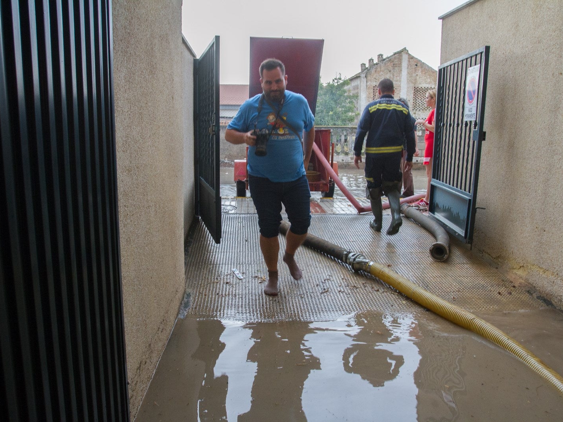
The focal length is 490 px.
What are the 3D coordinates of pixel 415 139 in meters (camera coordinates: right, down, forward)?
(1.70, -0.91, 6.13)

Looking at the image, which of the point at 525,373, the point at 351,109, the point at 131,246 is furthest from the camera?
the point at 351,109

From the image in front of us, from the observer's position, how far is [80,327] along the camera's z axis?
1.37 metres

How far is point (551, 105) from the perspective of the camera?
395 cm

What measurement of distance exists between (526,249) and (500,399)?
83.4 inches

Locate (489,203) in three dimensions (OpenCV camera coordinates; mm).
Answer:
(2187, -83, 5075)

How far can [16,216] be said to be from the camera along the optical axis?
1025 millimetres

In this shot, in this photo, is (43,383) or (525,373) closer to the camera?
(43,383)

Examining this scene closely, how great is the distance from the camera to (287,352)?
3125 millimetres

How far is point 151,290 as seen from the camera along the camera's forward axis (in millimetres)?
2764

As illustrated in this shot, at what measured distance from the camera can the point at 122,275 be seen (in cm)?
217

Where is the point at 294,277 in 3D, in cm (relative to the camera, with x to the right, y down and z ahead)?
(12, 61, 442)

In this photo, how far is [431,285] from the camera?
4.38 metres

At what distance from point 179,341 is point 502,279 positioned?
10.0 ft

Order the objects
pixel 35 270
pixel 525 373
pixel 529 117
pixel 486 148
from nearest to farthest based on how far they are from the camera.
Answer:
pixel 35 270 < pixel 525 373 < pixel 529 117 < pixel 486 148

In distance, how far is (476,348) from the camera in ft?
10.4

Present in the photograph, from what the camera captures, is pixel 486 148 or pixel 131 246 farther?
pixel 486 148

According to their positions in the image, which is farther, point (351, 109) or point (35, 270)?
point (351, 109)

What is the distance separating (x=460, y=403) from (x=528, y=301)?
1862 millimetres

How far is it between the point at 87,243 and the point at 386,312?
110 inches

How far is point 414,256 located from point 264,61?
108 inches

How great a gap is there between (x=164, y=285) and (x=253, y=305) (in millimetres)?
960

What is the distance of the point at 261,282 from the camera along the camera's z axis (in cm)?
439
